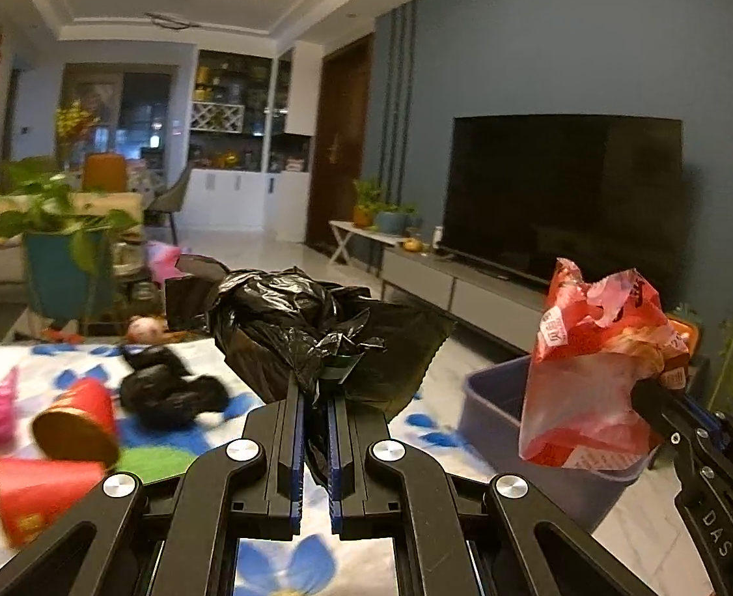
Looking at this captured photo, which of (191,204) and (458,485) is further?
(191,204)

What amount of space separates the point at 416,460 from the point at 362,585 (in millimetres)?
202

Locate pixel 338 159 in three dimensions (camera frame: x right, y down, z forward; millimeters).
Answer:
(-269, -1445, 3970)

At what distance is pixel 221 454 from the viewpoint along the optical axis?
0.244 feet

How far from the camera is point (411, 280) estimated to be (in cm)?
236.1

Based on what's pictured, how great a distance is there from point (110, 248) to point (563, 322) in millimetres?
666

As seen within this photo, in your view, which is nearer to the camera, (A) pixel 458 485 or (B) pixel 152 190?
(A) pixel 458 485

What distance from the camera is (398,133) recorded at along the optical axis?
3037 millimetres

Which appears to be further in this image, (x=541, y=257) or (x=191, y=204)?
(x=191, y=204)

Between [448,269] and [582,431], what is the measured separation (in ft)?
6.749

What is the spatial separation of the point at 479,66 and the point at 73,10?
426.4 centimetres

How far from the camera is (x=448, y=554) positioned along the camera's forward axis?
5.5 centimetres

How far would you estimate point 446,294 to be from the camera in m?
2.109

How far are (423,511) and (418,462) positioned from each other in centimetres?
1.4

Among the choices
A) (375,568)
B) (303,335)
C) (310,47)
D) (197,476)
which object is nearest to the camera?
(197,476)

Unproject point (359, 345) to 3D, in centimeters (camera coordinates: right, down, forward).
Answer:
(-0.2, 1.5, 12.5)

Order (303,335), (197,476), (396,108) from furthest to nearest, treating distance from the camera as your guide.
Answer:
(396,108)
(303,335)
(197,476)

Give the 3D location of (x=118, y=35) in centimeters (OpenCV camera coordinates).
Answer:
(-286.6, -314.8, 327.7)

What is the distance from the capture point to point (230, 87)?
4304mm

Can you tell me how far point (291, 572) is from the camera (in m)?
0.217

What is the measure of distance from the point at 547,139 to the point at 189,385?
6.389 feet

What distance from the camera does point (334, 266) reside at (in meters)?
3.612

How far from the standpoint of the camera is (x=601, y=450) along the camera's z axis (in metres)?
0.171
